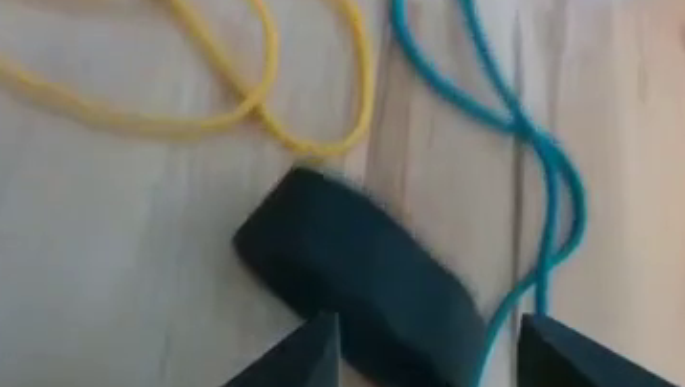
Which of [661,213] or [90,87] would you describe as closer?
[90,87]

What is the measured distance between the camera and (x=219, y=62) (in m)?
0.14

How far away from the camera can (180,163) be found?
0.13m

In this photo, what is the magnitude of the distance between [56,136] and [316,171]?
0.157 ft

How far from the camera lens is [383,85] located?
158mm

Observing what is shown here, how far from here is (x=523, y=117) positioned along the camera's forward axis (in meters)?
0.17

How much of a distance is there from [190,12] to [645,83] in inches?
6.03

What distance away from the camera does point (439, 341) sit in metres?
0.12

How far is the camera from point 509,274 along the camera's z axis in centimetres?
15.4

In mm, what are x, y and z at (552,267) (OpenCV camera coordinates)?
(55, 19, 161)

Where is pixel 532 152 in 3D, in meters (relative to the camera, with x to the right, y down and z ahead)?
(0.053, -0.011, 0.173)

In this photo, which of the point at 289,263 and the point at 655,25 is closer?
the point at 289,263

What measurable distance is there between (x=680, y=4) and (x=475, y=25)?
0.11m

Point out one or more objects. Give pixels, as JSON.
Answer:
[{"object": "blue band", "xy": [546, 261]}, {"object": "flat black band", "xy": [356, 284]}]

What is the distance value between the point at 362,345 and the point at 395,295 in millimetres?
13

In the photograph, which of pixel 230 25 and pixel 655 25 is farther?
pixel 655 25

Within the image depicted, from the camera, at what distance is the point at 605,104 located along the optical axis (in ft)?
0.64

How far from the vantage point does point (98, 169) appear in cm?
12.0
